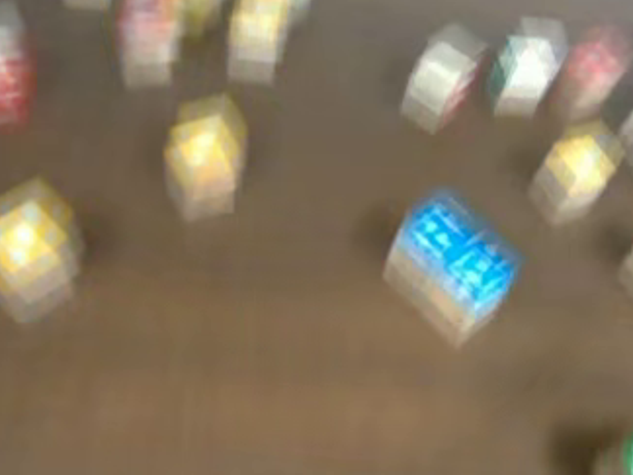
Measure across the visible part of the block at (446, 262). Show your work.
Actual span ≈ 6.8 cm
Edge pixels: (405, 222), (496, 310)
Apparent span = √((496 - 405)² + (310 - 222)²) = 127 px
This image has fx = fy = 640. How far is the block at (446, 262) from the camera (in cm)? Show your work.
Distance = focal length · actual span / apparent span = 640 · 6.8 / 127 = 34.3 cm
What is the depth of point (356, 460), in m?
0.302
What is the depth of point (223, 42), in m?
0.448
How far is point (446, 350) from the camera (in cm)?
34.1
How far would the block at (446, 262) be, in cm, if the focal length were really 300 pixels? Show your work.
Distance = focal length · actual span / apparent span = 300 · 6.8 / 127 = 16.1 cm
